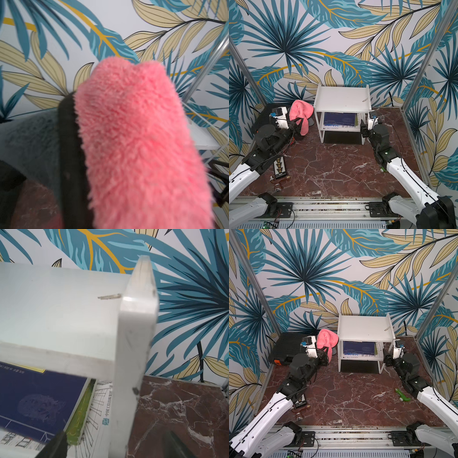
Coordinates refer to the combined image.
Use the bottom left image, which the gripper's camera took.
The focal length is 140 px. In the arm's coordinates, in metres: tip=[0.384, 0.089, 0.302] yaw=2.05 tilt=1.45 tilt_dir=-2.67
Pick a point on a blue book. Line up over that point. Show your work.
Blue book: at (12, 402)
Where the gripper would land: (115, 437)
Error right in the picture ≈ -0.139 m
Error up in the picture ≈ 0.081 m
Picture right, in the arm's axes = (cos(yaw), sin(yaw)) = (cos(2.05), sin(2.05)) = (-0.461, 0.887)
Picture up, in the arm's axes = (-sin(yaw), cos(yaw)) = (-0.887, -0.461)
Move = error right × picture right + error up × picture up = -0.139 × (-0.461, 0.887) + 0.081 × (-0.887, -0.461) = (-0.008, -0.161) m
Goal = tip + move = (0.384, 0.089) + (-0.008, -0.161) = (0.376, -0.072) m
Distance to move = √((-0.008)² + (-0.161)²) = 0.161 m
Lined up already (within 0.02 m)? 0.161 ≥ 0.02, so no
